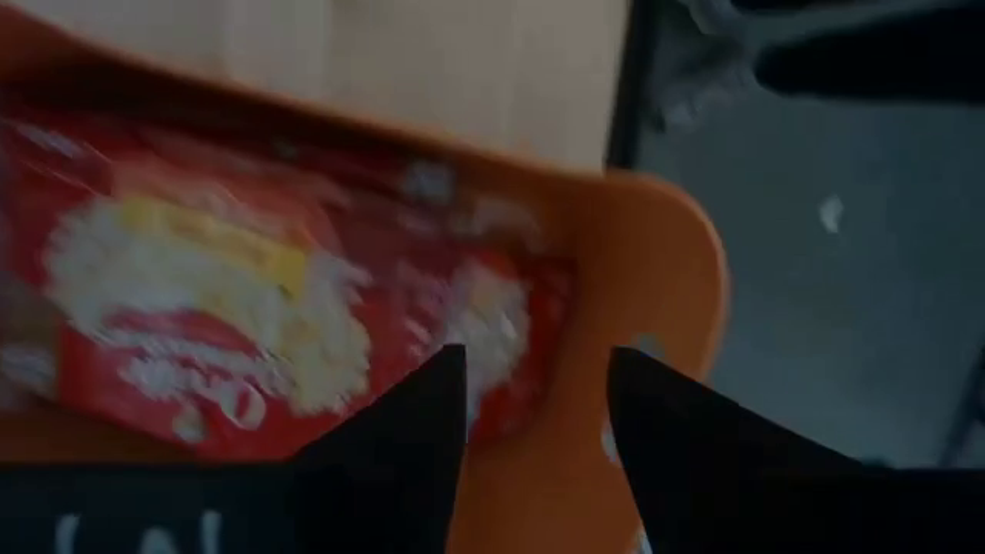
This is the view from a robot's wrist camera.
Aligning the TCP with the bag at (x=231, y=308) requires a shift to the left.
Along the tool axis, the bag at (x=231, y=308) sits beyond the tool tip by 5.7 cm.
